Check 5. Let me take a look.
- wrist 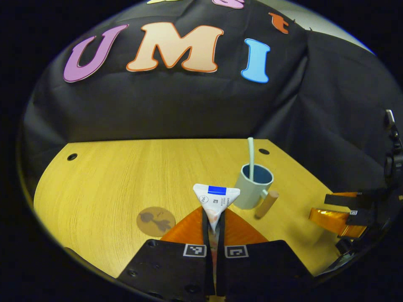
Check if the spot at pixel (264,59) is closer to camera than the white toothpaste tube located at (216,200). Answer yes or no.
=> No
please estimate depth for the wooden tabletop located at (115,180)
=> 319 mm
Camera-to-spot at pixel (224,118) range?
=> 603 mm
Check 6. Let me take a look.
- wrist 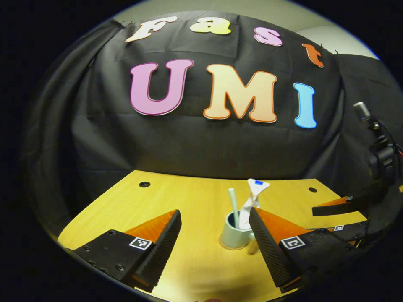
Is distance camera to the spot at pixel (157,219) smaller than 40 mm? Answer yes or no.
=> No
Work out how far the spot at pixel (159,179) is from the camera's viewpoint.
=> 602 mm
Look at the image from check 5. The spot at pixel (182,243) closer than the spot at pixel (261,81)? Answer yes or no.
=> Yes
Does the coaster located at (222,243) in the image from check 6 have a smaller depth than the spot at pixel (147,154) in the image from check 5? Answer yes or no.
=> Yes
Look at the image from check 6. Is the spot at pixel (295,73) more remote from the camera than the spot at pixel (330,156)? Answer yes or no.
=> No
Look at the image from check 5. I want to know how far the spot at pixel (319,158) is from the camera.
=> 592 mm
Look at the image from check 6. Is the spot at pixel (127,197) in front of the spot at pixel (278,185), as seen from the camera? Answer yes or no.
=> Yes
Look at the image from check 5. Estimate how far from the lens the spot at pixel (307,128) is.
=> 652 mm
